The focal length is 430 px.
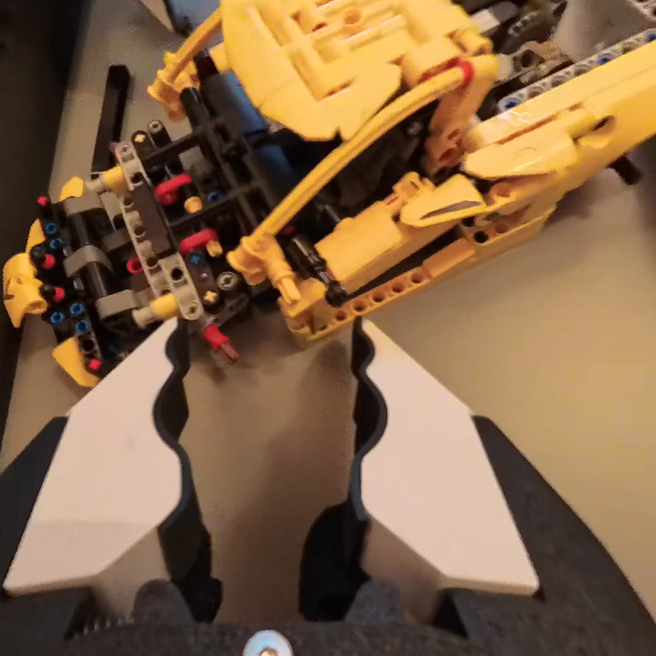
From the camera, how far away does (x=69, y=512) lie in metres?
0.064

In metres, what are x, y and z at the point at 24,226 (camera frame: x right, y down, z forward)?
(-0.140, -0.046, 0.183)

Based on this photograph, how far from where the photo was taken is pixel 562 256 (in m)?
0.178

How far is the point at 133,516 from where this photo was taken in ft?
0.212

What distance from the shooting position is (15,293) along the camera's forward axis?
14.7cm

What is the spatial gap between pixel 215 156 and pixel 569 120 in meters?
0.110

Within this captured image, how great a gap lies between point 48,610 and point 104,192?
15.9 cm

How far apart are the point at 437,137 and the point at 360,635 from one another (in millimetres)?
130

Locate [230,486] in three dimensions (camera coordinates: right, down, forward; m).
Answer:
(-0.036, 0.059, 0.147)

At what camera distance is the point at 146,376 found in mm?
98

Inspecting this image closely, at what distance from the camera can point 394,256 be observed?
139 mm

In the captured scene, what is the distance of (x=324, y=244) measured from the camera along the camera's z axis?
13.5cm

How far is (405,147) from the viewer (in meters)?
0.141

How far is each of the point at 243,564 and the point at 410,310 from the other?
0.366ft

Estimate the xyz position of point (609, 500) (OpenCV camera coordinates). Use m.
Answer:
(0.088, 0.056, 0.144)

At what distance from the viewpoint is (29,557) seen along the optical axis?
0.056m
